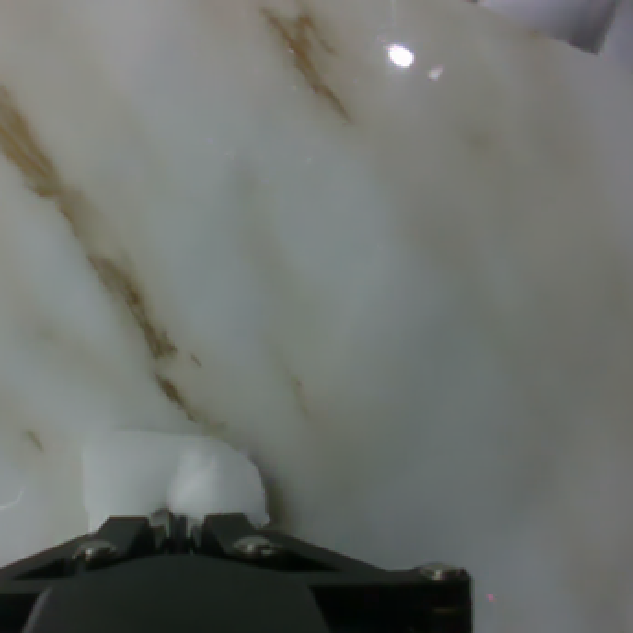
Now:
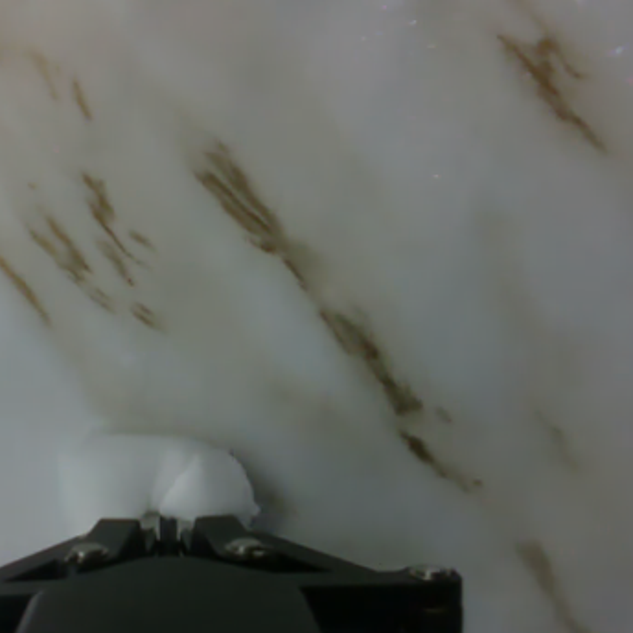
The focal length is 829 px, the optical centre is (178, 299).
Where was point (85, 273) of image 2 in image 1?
out of view
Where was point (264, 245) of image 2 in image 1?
[39, 190]
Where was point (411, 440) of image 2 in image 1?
[165, 383]
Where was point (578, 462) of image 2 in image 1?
[315, 409]
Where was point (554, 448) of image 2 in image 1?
[294, 395]
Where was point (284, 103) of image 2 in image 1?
[65, 55]
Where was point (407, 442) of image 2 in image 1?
[162, 385]
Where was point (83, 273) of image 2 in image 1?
out of view
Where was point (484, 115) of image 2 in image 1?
[247, 81]
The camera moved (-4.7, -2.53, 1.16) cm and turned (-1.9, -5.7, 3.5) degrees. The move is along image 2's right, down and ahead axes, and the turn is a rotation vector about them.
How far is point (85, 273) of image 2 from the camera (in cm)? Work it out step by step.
Same point in image 1: out of view, so can't triangulate
Depth ~ 26.6 cm
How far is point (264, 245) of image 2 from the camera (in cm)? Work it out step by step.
Same point in image 1: (39, 190)
Lens distortion: small
Corrected for the turn = (39, 190) rotated by (1.9, 5.7, -3.5) degrees = (115, 170)
Disparity in x = 115 - 264 = -149 px
Pixels from centre = 115 - 178 = -63 px
Depth = (focal length * move right - pixels from centre * move ahead) / disparity = (829 * (-4.7) - (-63) * 1.16) / (-149) = (-3896.3 - (-73.08)) / (-149) = -3823.22 / (-149) = 25.7 cm
